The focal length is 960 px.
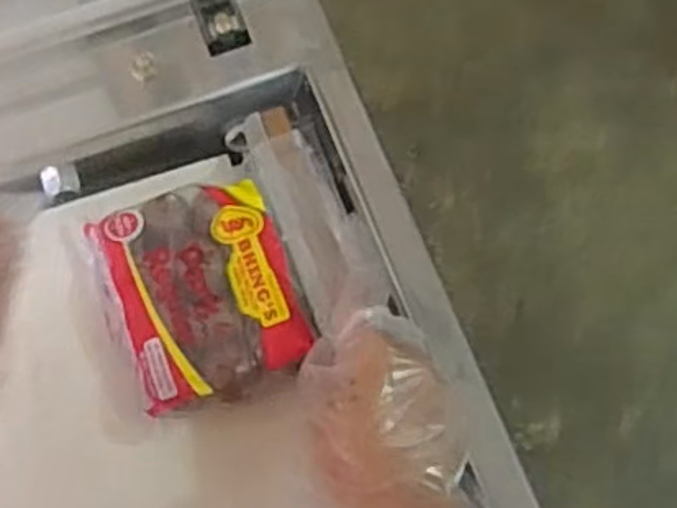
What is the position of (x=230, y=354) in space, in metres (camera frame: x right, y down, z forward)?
(-0.059, 0.055, 0.523)

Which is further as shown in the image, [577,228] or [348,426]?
[577,228]

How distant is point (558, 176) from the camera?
1.36m

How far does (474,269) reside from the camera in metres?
1.34

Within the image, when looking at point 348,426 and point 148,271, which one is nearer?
point 348,426

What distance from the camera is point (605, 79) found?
1398 mm

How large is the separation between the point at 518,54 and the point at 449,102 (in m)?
0.13

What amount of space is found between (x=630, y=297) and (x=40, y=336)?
94.3 centimetres

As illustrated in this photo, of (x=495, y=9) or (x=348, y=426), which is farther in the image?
(x=495, y=9)

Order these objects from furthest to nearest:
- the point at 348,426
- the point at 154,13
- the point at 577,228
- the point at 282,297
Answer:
1. the point at 577,228
2. the point at 154,13
3. the point at 282,297
4. the point at 348,426

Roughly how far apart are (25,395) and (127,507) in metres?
0.09

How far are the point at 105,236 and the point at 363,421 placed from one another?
0.660ft

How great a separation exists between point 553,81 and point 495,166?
0.508 ft

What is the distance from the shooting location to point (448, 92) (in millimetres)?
1400

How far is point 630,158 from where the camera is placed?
1.36 metres

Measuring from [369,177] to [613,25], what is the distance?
1.01 meters

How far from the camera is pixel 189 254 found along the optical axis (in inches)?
21.42

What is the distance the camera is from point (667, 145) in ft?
4.48

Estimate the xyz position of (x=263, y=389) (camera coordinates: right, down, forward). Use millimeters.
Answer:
(-41, 74, 526)

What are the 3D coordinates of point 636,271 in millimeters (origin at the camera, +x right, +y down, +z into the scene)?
(405, 23, 1322)

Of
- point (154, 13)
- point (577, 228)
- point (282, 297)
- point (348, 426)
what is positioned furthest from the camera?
point (577, 228)

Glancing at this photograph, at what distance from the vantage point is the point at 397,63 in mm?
1426

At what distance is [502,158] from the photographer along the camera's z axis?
1368mm
